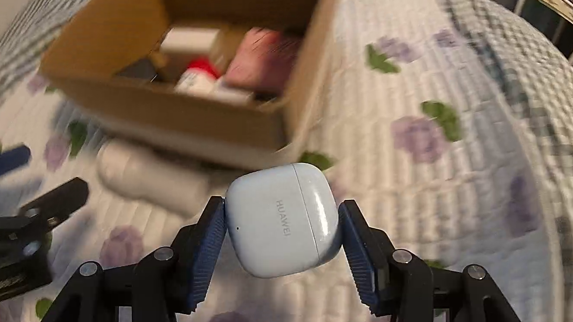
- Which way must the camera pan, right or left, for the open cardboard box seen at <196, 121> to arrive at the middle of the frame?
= left
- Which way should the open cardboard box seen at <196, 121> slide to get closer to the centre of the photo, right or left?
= right
